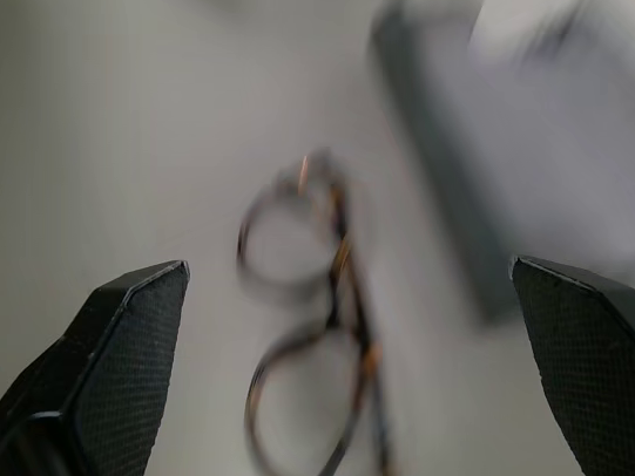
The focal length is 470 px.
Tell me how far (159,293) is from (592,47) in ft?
0.817

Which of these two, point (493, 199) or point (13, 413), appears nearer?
point (13, 413)

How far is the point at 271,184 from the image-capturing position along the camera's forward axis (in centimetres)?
19.2

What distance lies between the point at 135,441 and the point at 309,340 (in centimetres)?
9.7

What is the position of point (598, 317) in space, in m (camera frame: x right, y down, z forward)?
(0.044, 0.012, 0.073)

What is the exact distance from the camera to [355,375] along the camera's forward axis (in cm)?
15.8

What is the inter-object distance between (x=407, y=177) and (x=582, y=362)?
0.131 meters

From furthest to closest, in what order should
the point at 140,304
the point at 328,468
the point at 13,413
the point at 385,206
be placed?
the point at 385,206, the point at 328,468, the point at 140,304, the point at 13,413

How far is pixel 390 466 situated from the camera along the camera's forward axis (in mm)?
144

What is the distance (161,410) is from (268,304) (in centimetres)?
8.7

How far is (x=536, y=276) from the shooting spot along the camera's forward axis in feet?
0.302

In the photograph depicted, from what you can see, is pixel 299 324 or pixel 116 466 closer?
pixel 116 466

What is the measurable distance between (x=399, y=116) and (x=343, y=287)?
3.52 inches

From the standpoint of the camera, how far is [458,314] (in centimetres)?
16.9

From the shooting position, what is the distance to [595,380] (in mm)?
73

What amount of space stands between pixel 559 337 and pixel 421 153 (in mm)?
134

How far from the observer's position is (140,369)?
0.073 metres

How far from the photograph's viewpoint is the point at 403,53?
232mm

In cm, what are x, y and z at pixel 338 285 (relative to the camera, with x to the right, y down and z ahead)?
(0.8, 1.8, 17.4)

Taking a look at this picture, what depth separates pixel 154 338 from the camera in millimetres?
79

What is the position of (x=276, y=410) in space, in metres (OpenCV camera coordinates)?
(-0.014, 0.057, 0.150)

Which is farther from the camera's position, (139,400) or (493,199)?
(493,199)

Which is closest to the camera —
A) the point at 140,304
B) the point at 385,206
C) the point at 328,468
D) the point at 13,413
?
the point at 13,413
